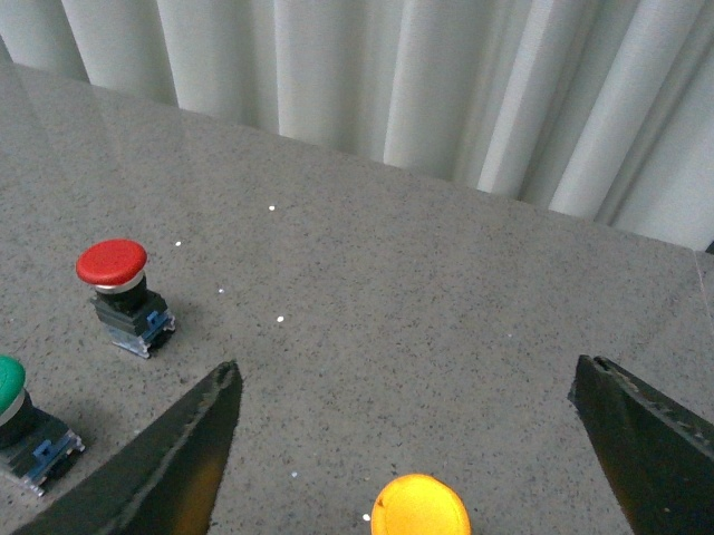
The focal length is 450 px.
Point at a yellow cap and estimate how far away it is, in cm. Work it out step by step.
Pixel: (421, 507)
Edges: (374, 504), (463, 504)
Apparent size = 463 − 374 = 89 px
Real size ≈ 3.6 cm
Depth = focal length × real size / apparent size = 450 × 3.6 / 89 = 18.2 cm
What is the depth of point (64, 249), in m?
0.378
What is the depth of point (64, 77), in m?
0.637
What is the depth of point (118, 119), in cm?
55.6
